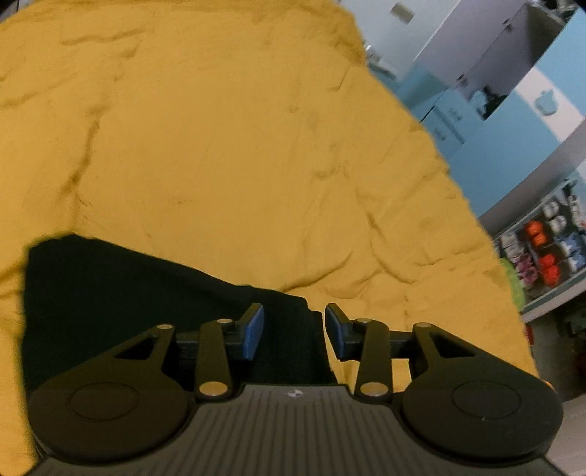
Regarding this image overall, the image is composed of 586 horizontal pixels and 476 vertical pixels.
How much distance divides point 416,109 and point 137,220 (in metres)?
1.98

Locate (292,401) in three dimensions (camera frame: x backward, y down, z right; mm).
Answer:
(-60, 38, -2)

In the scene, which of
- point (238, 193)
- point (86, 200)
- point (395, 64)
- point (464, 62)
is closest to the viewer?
point (86, 200)

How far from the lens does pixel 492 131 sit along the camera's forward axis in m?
1.16

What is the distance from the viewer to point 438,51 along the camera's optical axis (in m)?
1.18

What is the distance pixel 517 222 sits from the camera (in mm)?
1301

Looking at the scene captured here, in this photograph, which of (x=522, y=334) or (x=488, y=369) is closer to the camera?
(x=488, y=369)

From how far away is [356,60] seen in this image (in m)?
1.02

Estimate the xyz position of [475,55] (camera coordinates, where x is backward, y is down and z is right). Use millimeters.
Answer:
(-1162, -1195, 1105)

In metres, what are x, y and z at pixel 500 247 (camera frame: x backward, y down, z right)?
(-1.391, 0.011, 1.251)

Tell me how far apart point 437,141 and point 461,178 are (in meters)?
0.32

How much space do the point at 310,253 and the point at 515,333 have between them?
42.4 cm

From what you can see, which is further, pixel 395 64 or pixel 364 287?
pixel 395 64

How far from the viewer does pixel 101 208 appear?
0.790ft

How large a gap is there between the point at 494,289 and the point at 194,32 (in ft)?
3.40

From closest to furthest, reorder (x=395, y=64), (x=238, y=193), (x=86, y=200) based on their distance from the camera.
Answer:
(x=86, y=200) < (x=238, y=193) < (x=395, y=64)

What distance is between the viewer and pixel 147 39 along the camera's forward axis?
524 mm

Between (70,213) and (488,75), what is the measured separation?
2.16 metres

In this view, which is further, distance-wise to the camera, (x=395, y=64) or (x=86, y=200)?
(x=395, y=64)

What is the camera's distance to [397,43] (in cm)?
149.5

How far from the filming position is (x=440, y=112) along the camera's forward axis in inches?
58.82

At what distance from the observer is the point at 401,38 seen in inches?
57.39

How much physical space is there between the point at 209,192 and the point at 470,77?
1897 mm
